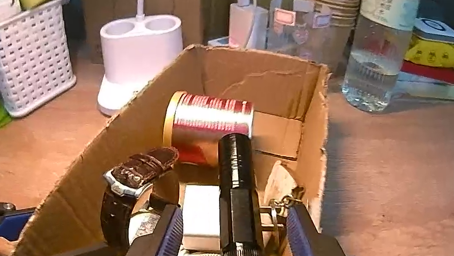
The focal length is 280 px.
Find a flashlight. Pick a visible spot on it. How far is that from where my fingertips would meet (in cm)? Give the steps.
Where the fingertips would meet: pixel (237, 214), depth ≈ 12.9 cm
Flashlight: pixel (237, 204), depth ≈ 13.4 cm
Ahead = object depth − fingertip depth = 13.4 − 12.9 = 0.5 cm
Right of the fingertips ≈ 0.0 cm
Down from the fingertips ≈ -0.4 cm
Distance = √(ahead² + right² + down²) = √(0.5² + 0.0² + (-0.4)²) = 0.6 cm
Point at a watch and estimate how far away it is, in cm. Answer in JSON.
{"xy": [129, 190], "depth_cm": 13.1}
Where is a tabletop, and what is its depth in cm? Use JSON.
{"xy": [421, 186], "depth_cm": 22.4}
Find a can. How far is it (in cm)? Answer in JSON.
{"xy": [211, 122], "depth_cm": 18.4}
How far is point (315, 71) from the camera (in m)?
0.237
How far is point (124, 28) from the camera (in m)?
0.285
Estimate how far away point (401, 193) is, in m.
0.218
